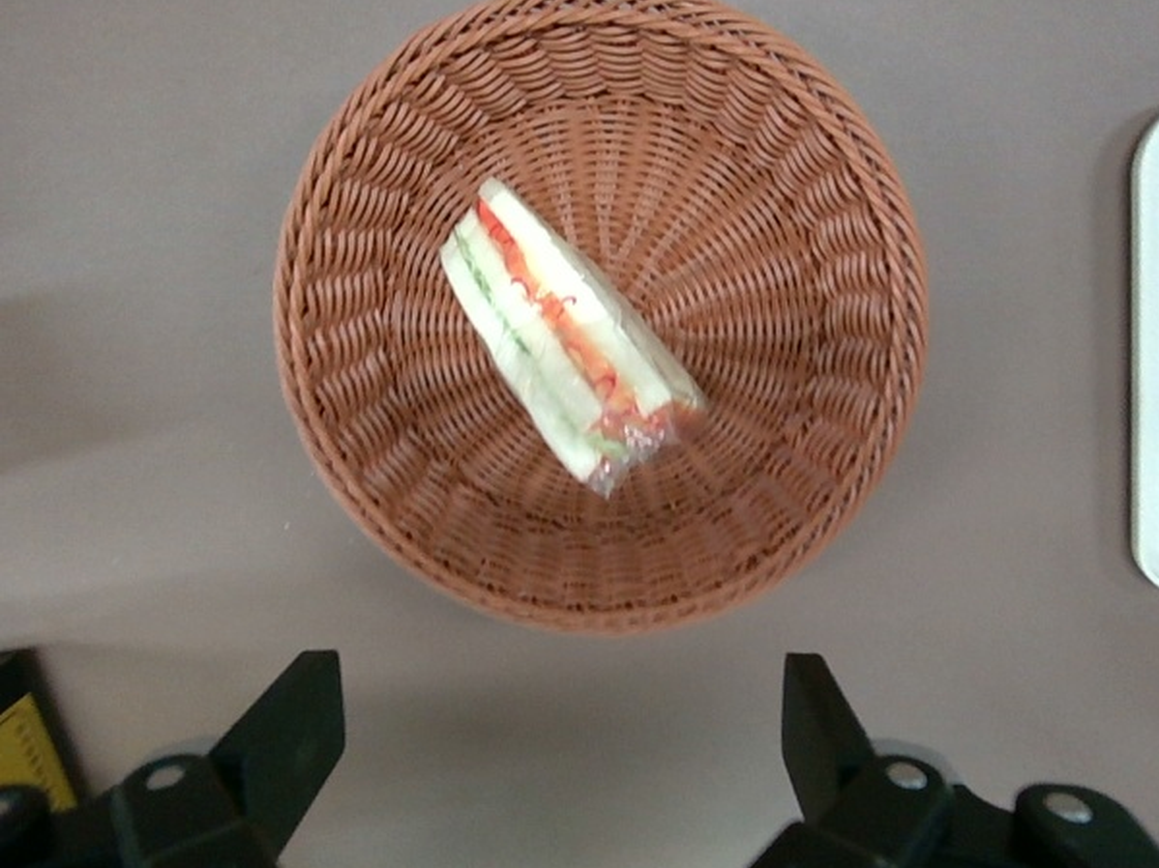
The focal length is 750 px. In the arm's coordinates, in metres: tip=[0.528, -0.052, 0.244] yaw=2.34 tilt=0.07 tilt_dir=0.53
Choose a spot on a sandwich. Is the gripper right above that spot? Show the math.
Sandwich: pixel (565, 337)
Going straight down, the gripper lands at: (593, 500)
Error right in the picture ~ -0.011 m
Error up in the picture ~ 0.055 m
Picture right, in the arm's axes = (cos(yaw), sin(yaw)) = (cos(2.34), sin(2.34)) = (-0.696, 0.718)
Picture up, in the arm's axes = (-sin(yaw), cos(yaw)) = (-0.718, -0.696)
Move = error right * picture right + error up * picture up = -0.011 * (-0.696, 0.718) + 0.055 * (-0.718, -0.696) = (-0.032, -0.046) m
Target = tip + move = (0.528, -0.052) + (-0.032, -0.046) = (0.496, -0.098) m
Length of the move = sqrt((-0.032)**2 + (-0.046)**2) = 0.056 m
Lined up (within 0.02 m)? 0.056 >= 0.02, so no
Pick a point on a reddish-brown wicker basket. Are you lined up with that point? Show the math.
Reddish-brown wicker basket: pixel (370, 435)
Going straight down, the gripper lands at: (593, 500)
Error right in the picture ~ -0.116 m
Error up in the picture ~ 0.000 m
Picture right, in the arm's axes = (cos(yaw), sin(yaw)) = (cos(2.34), sin(2.34)) = (-0.696, 0.718)
Picture up, in the arm's axes = (-sin(yaw), cos(yaw)) = (-0.718, -0.696)
Move = error right * picture right + error up * picture up = -0.116 * (-0.696, 0.718) + 0.000 * (-0.718, -0.696) = (0.081, -0.083) m
Target = tip + move = (0.528, -0.052) + (0.081, -0.083) = (0.609, -0.135) m
Length of the move = sqrt(0.081**2 + (-0.083)**2) = 0.116 m
Lined up (within 0.02 m)? 0.116 >= 0.02, so no
